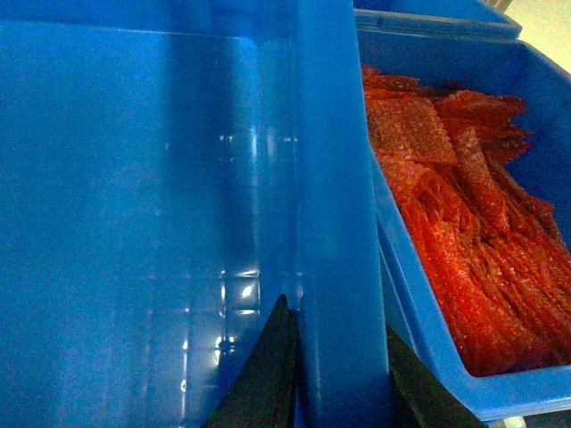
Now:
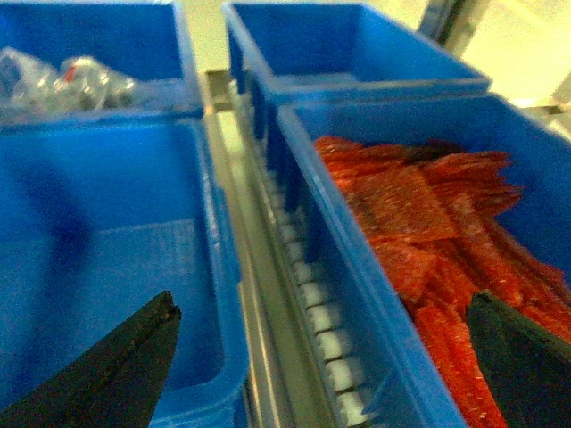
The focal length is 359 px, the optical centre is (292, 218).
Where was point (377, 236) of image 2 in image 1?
[379, 150]
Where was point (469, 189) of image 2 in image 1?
[478, 127]
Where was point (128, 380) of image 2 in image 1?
on the gripper
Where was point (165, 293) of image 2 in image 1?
on the gripper
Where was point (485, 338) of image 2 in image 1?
on the gripper
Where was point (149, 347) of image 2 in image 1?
on the gripper
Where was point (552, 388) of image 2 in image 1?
on the gripper
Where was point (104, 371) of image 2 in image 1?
on the gripper
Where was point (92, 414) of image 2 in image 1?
on the gripper
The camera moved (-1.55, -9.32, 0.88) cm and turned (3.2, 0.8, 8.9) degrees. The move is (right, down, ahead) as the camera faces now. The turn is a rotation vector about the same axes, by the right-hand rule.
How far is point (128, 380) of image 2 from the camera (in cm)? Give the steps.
Match in image 1: it moves with the camera, so can't triangulate
Estimated depth: about 7.7 cm
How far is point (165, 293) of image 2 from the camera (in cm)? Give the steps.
Match in image 1: it moves with the camera, so can't triangulate
Estimated depth: about 9.8 cm
